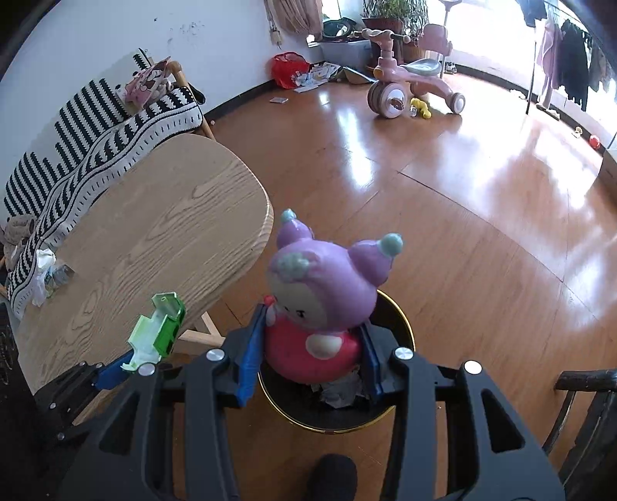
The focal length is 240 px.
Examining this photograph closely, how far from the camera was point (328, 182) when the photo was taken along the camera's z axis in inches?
36.19

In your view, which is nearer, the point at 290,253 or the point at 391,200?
the point at 290,253

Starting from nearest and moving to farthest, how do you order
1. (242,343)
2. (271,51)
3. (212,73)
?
(242,343) < (212,73) < (271,51)

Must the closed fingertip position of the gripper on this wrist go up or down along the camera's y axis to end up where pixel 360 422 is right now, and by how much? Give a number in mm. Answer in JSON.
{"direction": "down", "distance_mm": 221}

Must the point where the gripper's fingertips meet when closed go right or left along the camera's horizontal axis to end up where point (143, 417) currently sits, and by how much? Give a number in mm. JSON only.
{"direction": "left", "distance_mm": 49}

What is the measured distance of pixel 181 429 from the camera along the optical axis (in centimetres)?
48.7

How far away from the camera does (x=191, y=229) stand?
254 mm

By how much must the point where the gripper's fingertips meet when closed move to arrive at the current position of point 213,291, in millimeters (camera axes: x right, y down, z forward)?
(-91, 0, 77)

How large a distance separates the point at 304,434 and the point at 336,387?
0.174m

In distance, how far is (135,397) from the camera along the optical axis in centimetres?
5.1

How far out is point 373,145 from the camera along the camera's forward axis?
3.314 ft

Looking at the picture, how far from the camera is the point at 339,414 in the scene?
38.3cm

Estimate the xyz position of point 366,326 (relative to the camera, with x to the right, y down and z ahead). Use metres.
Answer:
(0.025, 0.033, 0.099)

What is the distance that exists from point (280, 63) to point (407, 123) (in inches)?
51.99

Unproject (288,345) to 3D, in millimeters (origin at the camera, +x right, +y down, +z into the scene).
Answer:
(-9, 41, 99)

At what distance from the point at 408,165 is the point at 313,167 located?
414mm

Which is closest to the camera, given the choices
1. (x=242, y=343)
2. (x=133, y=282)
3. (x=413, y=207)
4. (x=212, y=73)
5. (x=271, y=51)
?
(x=242, y=343)

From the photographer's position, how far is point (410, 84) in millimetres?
1195

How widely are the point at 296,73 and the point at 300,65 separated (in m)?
0.091

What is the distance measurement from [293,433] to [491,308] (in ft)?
2.094

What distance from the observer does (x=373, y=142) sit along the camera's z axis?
3.372 feet

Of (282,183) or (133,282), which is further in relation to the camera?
(282,183)

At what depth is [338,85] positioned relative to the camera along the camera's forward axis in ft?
5.268

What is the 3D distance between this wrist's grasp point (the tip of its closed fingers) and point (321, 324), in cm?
3.8

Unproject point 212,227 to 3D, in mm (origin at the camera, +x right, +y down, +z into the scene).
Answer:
(-109, -28, 247)

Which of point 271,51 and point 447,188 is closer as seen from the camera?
point 447,188

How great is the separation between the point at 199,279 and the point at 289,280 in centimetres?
15.7
